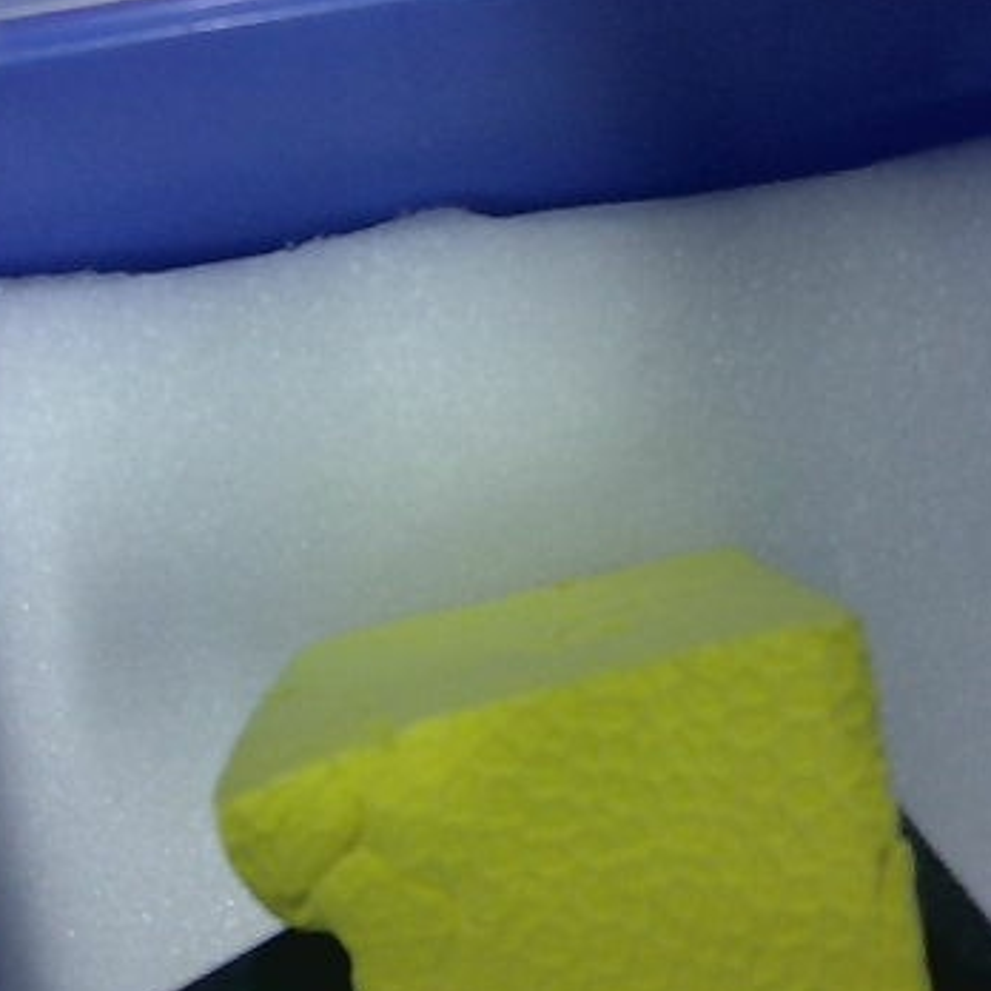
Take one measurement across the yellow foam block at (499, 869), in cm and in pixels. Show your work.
Real size: about 5.8 cm
Edge pixels: (269, 910), (895, 801)
Size in the image = sqrt((895 - 269)^2 + (910 - 801)^2) = 635 px
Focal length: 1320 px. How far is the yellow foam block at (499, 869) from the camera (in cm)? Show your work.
Depth = focal length * real size / size in the image = 1320 * 5.8 / 635 = 12.1 cm
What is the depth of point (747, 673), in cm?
12.0
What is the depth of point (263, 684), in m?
0.180
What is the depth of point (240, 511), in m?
0.179
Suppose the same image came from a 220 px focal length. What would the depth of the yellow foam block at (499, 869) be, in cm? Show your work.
Depth = focal length * real size / size in the image = 220 * 5.8 / 635 = 2.0 cm
